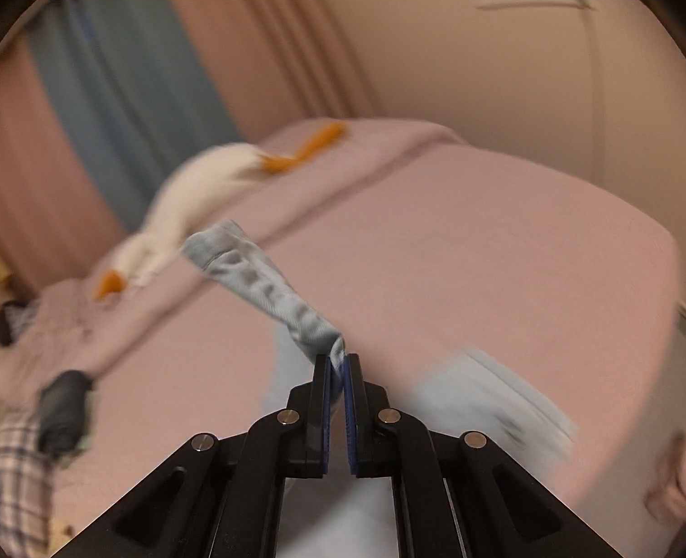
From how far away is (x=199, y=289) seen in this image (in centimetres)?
56.0

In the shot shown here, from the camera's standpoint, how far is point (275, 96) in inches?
43.94

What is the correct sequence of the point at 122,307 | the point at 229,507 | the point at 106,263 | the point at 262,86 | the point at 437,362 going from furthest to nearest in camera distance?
1. the point at 262,86
2. the point at 106,263
3. the point at 122,307
4. the point at 437,362
5. the point at 229,507

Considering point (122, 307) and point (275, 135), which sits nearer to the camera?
point (122, 307)

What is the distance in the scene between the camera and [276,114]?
3.811 feet

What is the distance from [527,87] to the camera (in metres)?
0.58

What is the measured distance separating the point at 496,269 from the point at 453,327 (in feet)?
0.32

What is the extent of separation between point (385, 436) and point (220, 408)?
1.094 feet

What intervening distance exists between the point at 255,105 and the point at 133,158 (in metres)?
0.62

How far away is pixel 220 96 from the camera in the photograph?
3.296 feet

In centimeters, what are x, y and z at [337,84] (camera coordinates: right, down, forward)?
(-2.2, -99.4, 118.9)

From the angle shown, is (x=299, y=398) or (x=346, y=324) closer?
(x=299, y=398)

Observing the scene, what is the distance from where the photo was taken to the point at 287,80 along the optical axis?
1.09 m

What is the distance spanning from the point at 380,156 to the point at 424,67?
0.70m

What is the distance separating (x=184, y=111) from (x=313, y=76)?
0.63 meters

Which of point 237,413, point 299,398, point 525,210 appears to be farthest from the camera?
point 525,210

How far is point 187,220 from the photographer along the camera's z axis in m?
0.64

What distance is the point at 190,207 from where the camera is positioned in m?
0.64

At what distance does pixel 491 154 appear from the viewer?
0.51 meters

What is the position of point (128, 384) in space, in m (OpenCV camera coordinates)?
(-0.461, 0.221, 0.441)

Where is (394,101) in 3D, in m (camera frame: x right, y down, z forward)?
(0.262, -0.895, 1.193)

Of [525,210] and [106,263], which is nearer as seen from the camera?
[525,210]

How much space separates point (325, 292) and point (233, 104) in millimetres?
1162
